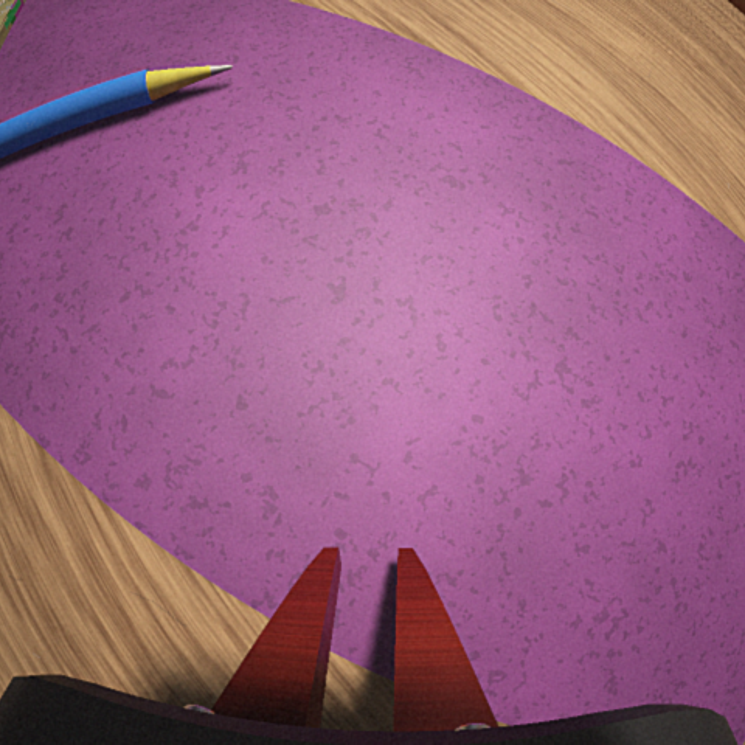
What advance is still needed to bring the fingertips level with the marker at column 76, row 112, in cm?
7.0
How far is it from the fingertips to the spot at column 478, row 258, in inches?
3.6
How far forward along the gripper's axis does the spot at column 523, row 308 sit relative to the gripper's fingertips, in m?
0.053
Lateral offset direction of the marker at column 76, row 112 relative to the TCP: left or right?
left
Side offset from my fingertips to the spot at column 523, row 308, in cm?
right: 4.4
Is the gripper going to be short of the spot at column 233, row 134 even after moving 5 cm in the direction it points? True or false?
True.
